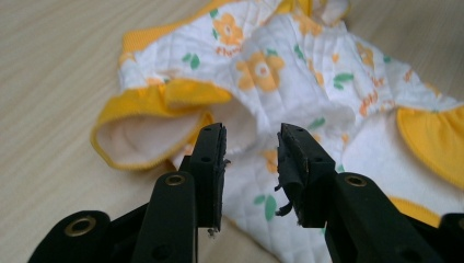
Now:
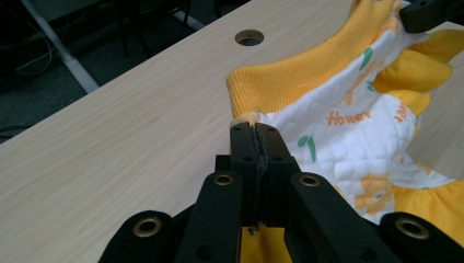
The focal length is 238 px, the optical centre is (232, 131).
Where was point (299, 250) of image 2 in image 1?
on the gripper
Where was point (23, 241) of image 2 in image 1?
out of view
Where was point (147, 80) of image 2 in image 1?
out of view
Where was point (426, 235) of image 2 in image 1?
on the gripper
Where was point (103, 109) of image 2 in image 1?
out of view
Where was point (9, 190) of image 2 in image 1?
out of view
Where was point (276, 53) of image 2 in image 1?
out of view
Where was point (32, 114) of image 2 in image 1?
out of view
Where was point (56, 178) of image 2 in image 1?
out of view
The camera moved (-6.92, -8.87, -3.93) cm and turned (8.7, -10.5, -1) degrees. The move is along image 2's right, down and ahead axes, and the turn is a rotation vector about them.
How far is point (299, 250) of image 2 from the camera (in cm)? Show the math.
In image 1: it moves with the camera, so can't triangulate
Depth ≈ 6.8 cm
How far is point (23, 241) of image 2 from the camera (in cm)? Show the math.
In image 1: out of view, so can't triangulate
Depth ≈ 22.6 cm
